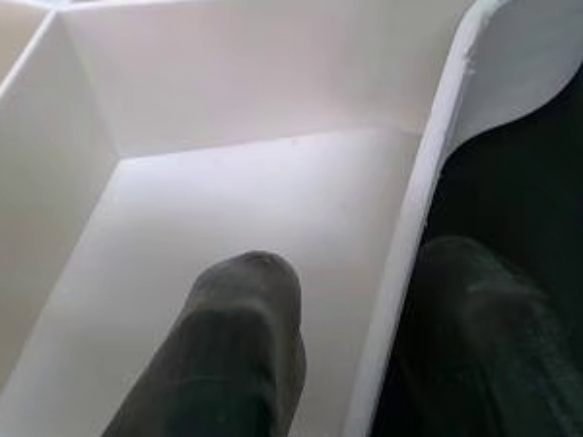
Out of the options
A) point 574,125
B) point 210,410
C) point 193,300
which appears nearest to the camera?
point 210,410

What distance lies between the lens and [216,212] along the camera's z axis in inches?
6.28

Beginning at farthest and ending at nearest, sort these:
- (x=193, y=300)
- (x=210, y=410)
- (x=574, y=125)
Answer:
(x=574, y=125), (x=193, y=300), (x=210, y=410)

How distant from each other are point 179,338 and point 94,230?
0.09 m

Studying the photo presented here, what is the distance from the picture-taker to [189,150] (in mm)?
170

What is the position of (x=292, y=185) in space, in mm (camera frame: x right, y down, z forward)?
(0, -7, 160)

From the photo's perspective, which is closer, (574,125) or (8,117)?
(8,117)

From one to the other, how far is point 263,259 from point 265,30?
0.214 feet

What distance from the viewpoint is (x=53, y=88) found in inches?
5.67

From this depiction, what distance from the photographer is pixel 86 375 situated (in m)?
0.14

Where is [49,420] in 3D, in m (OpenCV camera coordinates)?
(-0.043, 0.036, 0.139)

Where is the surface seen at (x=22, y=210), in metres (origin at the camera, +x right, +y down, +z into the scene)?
(-0.048, -0.001, 0.140)

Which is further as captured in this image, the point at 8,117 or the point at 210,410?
the point at 8,117

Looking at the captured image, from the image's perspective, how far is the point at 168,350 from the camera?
0.249 feet

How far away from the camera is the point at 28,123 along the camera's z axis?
13.8 cm

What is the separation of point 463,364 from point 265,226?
8.8 cm

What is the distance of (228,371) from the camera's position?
0.07 m

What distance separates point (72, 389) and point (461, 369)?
0.09 metres

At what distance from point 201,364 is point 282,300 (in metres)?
0.01

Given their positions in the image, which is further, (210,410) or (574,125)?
(574,125)

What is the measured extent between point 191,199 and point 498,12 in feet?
0.23

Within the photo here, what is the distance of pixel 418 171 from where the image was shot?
9.9 centimetres

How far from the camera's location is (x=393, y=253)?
0.09 metres
